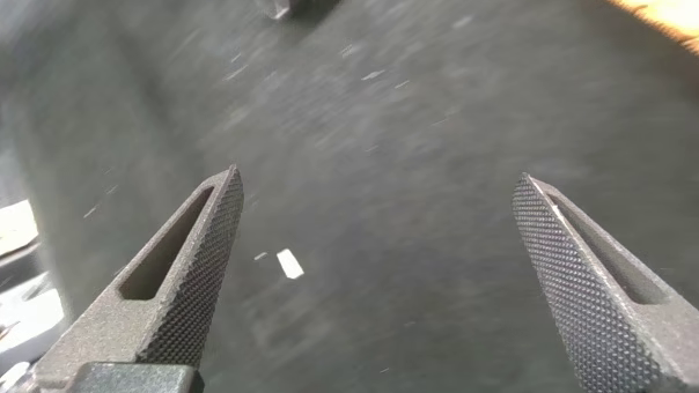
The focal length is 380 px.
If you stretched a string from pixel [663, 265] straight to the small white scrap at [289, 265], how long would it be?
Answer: Roughly 219 millimeters.
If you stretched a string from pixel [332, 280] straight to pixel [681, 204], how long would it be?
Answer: Roughly 205 millimeters.
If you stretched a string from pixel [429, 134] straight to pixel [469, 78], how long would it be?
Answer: Roughly 48 millimeters.
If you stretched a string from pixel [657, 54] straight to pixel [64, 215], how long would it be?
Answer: Roughly 472 millimeters.
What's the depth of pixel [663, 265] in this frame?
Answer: Roughly 198 millimeters.
